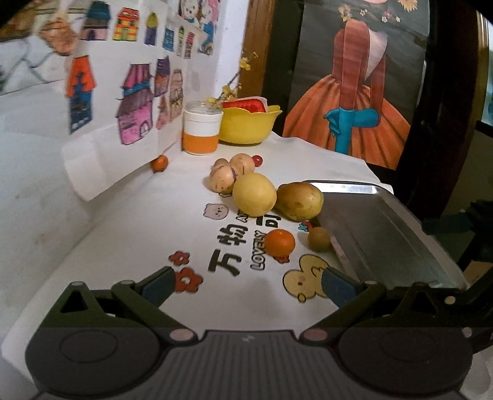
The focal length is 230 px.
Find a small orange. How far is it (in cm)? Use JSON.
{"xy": [279, 242], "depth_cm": 23.5}
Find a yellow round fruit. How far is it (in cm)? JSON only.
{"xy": [254, 193], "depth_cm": 27.6}
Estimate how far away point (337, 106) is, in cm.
81.5
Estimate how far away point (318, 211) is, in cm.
29.0
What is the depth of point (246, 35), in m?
0.53
